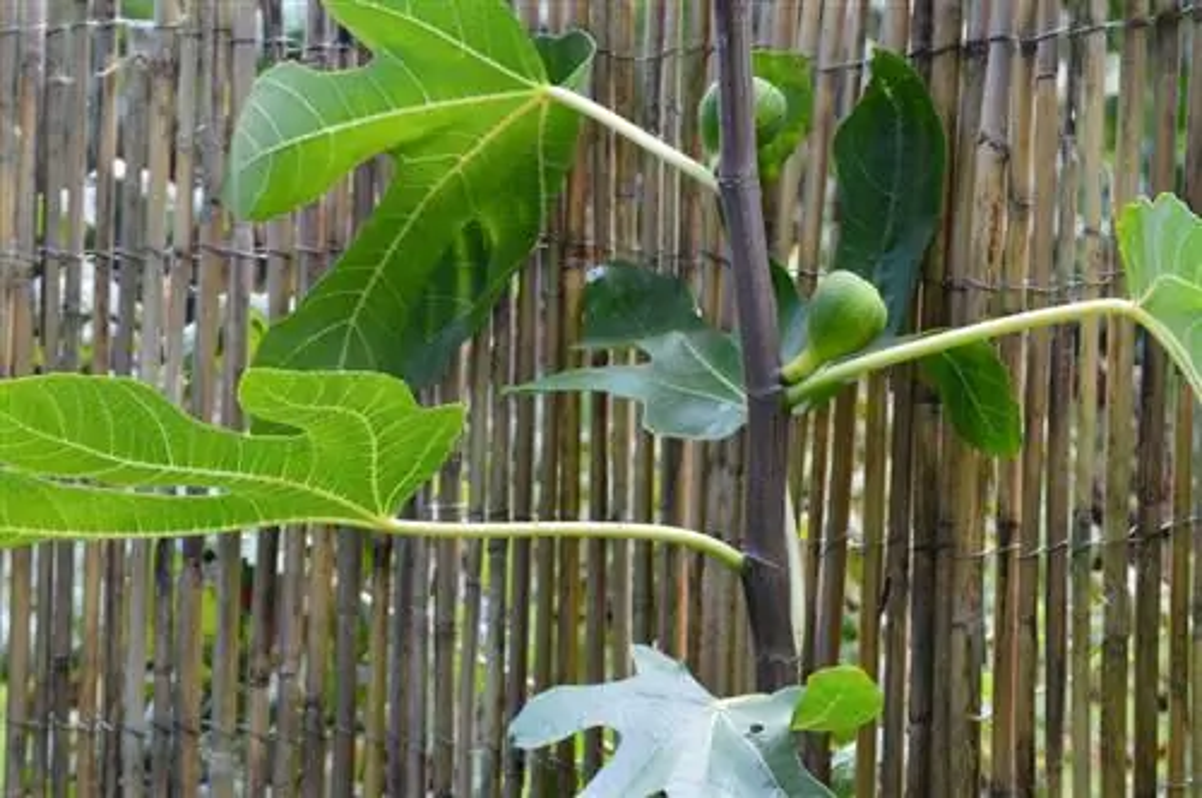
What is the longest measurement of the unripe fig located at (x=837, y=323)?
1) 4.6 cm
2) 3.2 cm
2
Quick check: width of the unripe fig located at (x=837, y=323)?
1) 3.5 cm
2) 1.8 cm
2
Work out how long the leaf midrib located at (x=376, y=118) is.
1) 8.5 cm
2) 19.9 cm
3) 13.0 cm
1
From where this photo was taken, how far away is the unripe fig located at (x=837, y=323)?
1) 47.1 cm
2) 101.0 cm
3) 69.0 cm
3
